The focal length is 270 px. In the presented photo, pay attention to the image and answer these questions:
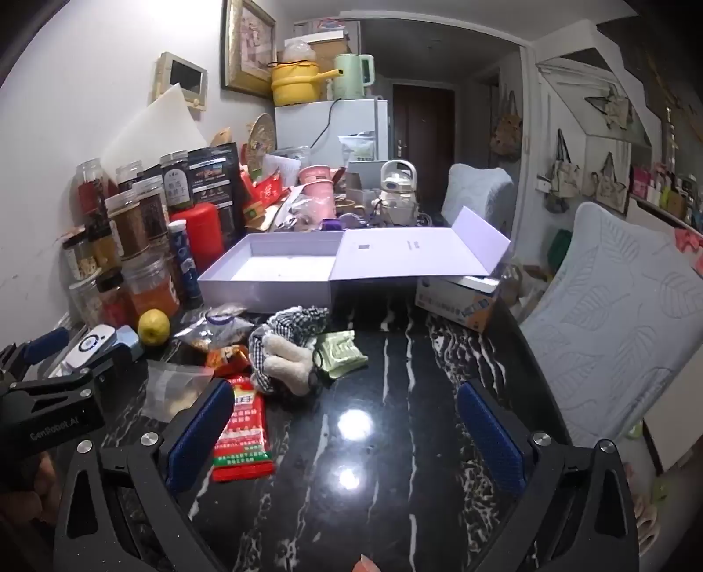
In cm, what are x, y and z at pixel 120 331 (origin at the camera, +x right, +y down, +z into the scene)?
(-35.9, 5.0, 31.9)

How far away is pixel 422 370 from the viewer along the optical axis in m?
0.304

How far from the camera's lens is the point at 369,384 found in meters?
0.290

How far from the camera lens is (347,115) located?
98.3 centimetres

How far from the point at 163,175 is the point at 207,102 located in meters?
0.509

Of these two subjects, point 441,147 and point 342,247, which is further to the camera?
point 441,147

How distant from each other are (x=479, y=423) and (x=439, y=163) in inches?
163.13

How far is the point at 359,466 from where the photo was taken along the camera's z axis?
207mm

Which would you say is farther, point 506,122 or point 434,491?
point 506,122

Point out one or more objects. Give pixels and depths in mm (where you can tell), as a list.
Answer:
- black marble table (395, 440): 228 mm
- small beige plush toy (286, 360): 250 mm
- open lilac box (268, 273)
- tissue box (457, 303): 361 mm
- checked cloth (294, 325): 303 mm
- red snack packet (241, 431): 224 mm

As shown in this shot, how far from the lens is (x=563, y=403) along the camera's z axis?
38.0 cm

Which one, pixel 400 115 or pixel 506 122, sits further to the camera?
pixel 400 115

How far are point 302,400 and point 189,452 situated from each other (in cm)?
21.4

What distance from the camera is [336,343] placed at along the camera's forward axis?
32.2cm

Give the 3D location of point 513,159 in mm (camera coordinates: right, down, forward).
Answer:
(1412, -1188, 1734)

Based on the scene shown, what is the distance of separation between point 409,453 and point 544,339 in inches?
19.40

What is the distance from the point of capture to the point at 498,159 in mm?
2102

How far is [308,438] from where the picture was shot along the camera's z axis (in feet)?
0.761
